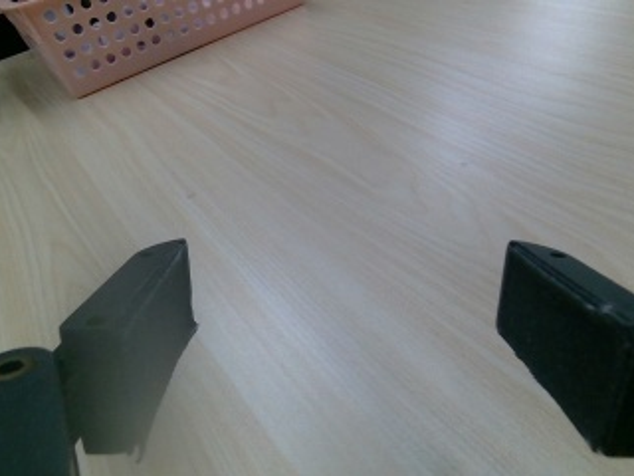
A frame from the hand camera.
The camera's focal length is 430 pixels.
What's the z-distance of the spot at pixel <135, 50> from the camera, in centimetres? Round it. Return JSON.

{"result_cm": 39}

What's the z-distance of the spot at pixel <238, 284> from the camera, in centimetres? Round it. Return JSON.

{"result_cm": 21}

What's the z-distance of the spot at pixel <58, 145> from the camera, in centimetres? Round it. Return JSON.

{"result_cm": 33}

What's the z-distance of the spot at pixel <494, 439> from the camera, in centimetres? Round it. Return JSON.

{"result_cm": 15}

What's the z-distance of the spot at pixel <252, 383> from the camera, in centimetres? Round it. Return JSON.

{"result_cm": 17}

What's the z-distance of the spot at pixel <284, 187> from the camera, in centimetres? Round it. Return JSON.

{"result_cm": 26}

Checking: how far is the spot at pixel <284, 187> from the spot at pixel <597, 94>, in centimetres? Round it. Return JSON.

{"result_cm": 21}

